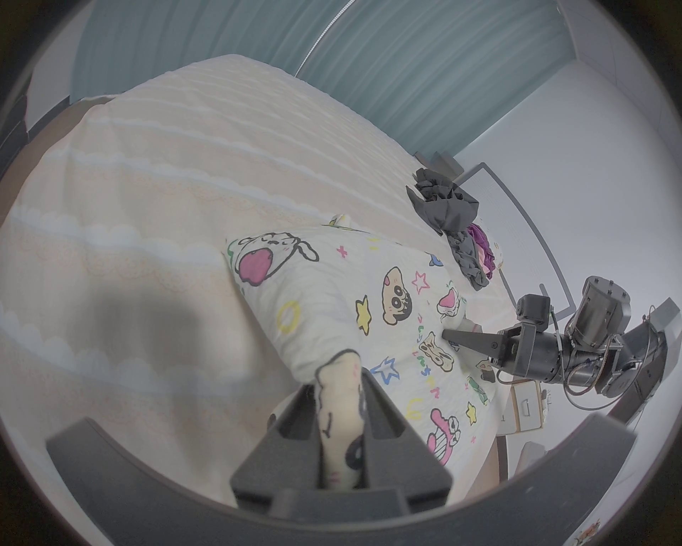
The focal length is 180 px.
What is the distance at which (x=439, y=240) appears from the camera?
430mm

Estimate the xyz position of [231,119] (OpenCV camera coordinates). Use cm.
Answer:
(-15.2, -21.3, 18.5)

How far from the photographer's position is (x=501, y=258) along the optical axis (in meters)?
1.109

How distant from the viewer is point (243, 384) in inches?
3.27

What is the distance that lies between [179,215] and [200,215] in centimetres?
1.5

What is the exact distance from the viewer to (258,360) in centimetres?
9.5

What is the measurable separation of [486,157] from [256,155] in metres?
2.093

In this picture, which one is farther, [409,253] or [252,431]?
[409,253]

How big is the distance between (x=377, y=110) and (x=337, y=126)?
3.515 feet

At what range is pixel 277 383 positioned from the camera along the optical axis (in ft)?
0.308

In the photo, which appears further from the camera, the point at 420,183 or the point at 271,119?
the point at 420,183

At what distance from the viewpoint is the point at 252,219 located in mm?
140

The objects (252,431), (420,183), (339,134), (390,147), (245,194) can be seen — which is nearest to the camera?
(252,431)

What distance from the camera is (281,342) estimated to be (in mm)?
68

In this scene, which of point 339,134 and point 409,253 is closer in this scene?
point 409,253

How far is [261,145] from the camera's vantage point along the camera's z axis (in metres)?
0.195

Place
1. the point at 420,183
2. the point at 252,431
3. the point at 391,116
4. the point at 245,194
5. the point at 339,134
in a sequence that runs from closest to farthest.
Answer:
1. the point at 252,431
2. the point at 245,194
3. the point at 339,134
4. the point at 420,183
5. the point at 391,116

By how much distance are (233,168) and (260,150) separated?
58 millimetres

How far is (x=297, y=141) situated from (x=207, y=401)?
0.330 metres

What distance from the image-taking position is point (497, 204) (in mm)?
1221

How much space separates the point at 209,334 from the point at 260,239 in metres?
0.060

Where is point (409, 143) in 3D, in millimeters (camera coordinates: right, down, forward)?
(652, -1211, 1445)

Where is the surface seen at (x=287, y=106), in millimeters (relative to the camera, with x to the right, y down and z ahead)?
(-119, -375, 316)
